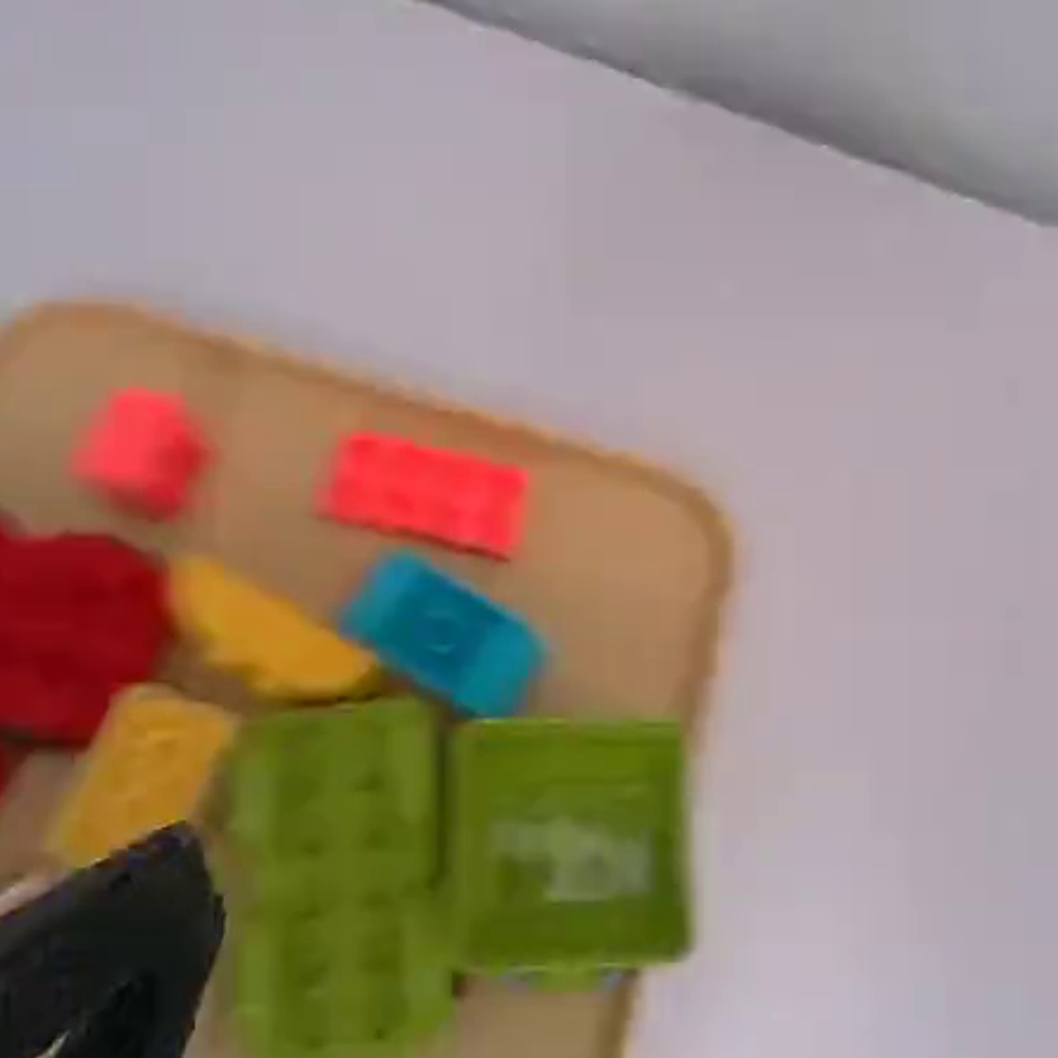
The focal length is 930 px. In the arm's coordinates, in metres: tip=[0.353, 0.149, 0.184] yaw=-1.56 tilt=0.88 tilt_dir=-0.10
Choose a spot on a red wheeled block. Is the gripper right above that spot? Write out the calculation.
Red wheeled block: at (143, 455)
Going straight down, the gripper lands at: (585, 916)
Gap right in the picture: about -0.148 m
Gap up in the picture: about 0.141 m
Picture right, in the arm's axes = (cos(yaw), sin(yaw)) = (cos(-1.56), sin(-1.56)) = (0.011, -1.000)
Picture up, in the arm's axes = (-sin(yaw), cos(yaw)) = (1.000, 0.011)
Move = gap right * picture right + gap up * picture up = -0.148 * (0.011, -1.000) + 0.141 * (1.000, 0.011) = (0.139, 0.150) m
Goal = tip + move = (0.353, 0.149) + (0.139, 0.150) = (0.492, 0.299) m
Length of the move = sqrt(0.139^2 + 0.150^2) = 0.205 m
Lined up (within 0.02 m)? 0.205 >= 0.02, so no
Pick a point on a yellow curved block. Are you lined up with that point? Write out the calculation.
Yellow curved block: at (248, 631)
Going straight down, the gripper lands at: (585, 916)
Gap right in the picture: about -0.105 m
Gap up in the picture: about 0.082 m
Picture right, in the arm's axes = (cos(yaw), sin(yaw)) = (cos(-1.56), sin(-1.56)) = (0.011, -1.000)
Picture up, in the arm's axes = (-sin(yaw), cos(yaw)) = (1.000, 0.011)
Move = gap right * picture right + gap up * picture up = -0.105 * (0.011, -1.000) + 0.082 * (1.000, 0.011) = (0.081, 0.106) m
Goal = tip + move = (0.353, 0.149) + (0.081, 0.106) = (0.434, 0.255) m
Length of the move = sqrt(0.081^2 + 0.106^2) = 0.133 m
Lined up (within 0.02 m)? 0.133 >= 0.02, so no
